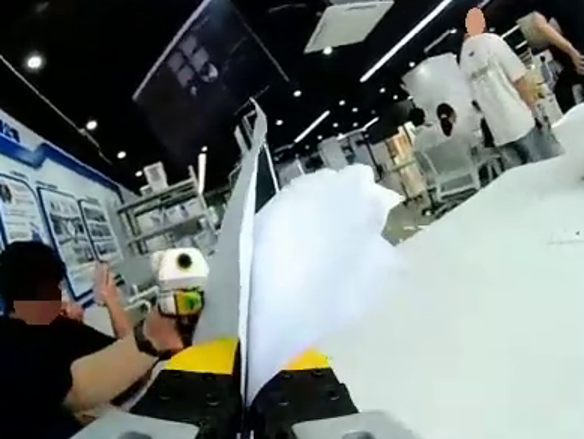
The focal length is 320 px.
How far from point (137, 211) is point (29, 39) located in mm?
3995

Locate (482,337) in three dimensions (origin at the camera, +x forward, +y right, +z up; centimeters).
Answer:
(29.8, 22.3, -13.7)

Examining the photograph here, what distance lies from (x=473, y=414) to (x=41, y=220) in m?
2.847

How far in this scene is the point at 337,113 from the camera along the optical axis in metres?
5.415

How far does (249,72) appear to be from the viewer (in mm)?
790

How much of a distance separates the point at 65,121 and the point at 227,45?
11.002ft

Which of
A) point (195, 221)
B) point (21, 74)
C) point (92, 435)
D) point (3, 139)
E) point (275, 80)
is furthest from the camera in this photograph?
point (195, 221)

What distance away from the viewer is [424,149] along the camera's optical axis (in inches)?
114.68

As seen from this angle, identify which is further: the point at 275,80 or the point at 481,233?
the point at 275,80

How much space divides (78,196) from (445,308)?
3850 millimetres

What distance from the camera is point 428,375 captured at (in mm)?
288

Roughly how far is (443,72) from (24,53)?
22.002 feet

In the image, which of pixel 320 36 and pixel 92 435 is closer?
pixel 92 435

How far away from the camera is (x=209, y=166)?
18.239ft

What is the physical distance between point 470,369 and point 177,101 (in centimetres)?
104.9

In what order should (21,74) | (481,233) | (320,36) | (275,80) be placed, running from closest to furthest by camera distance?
(481,233)
(275,80)
(21,74)
(320,36)

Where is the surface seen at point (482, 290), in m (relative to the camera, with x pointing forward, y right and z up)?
(0.395, 0.281, -0.107)

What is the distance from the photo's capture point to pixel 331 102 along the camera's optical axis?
5.375 metres

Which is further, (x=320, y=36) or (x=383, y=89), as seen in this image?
(x=383, y=89)

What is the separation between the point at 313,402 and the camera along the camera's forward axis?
0.228ft

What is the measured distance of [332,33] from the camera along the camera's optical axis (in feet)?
10.221

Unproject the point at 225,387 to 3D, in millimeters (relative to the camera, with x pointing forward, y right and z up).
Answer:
(73, -16, -44)

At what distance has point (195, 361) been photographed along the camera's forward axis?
0.274ft
